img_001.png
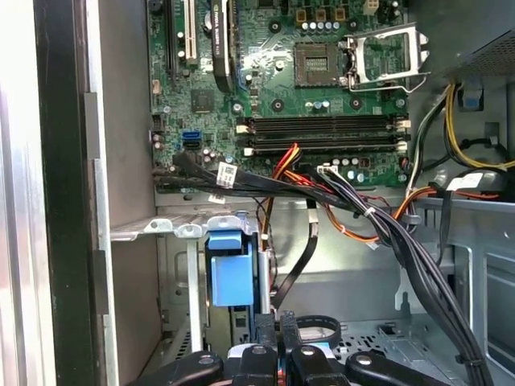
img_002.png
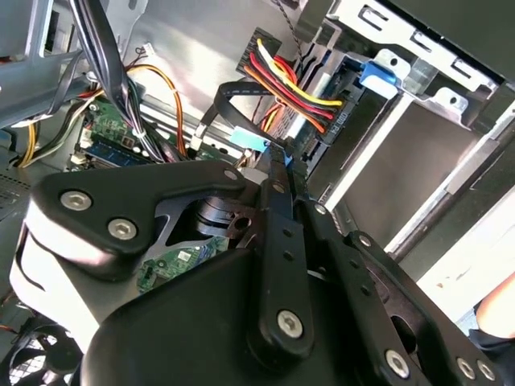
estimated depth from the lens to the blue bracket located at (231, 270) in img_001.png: 16.7 cm.
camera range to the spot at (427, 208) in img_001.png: 27.2 cm.
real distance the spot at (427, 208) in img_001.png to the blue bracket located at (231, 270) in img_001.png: 19.3 cm.
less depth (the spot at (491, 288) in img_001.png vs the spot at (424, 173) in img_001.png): The spot at (491, 288) in img_001.png.
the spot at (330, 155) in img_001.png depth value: 30.4 cm.
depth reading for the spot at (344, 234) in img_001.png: 32.6 cm.
